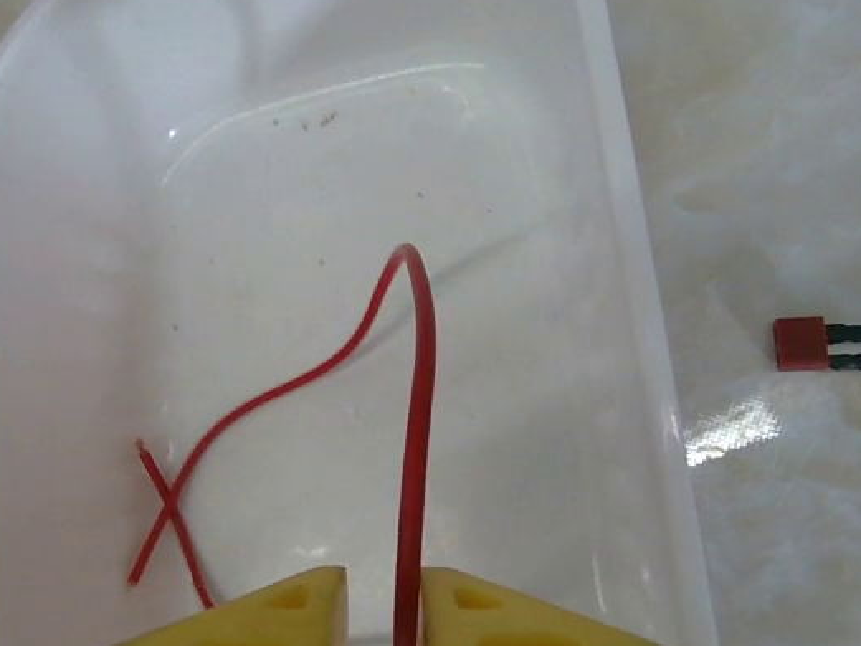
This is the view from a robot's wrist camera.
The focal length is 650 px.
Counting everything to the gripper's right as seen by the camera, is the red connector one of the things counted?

yes

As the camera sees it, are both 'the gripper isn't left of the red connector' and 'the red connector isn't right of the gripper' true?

no

